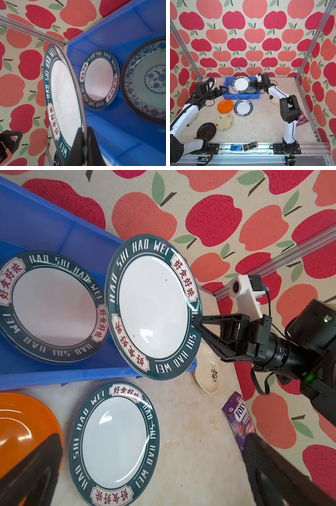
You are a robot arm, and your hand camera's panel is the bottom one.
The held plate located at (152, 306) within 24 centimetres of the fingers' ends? Yes.
